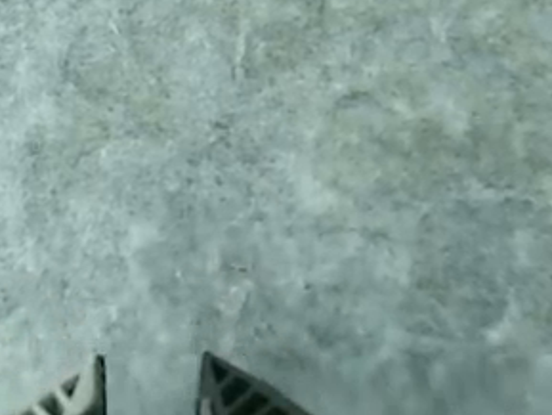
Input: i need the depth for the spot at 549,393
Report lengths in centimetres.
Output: 15.2 centimetres
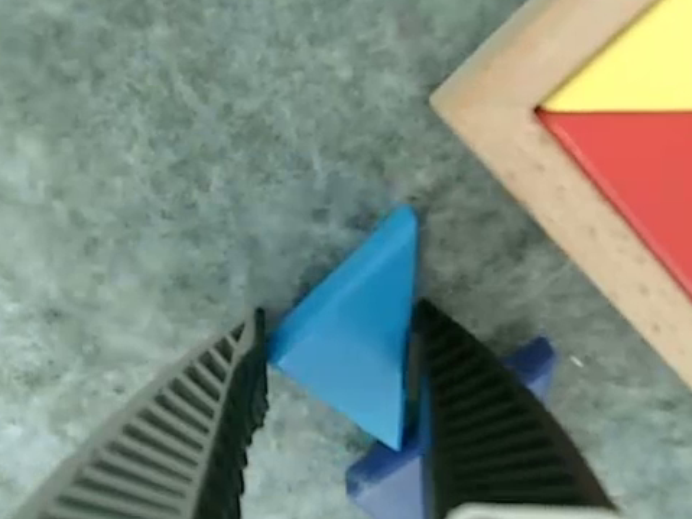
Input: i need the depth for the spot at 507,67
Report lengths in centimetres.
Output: 8.6 centimetres
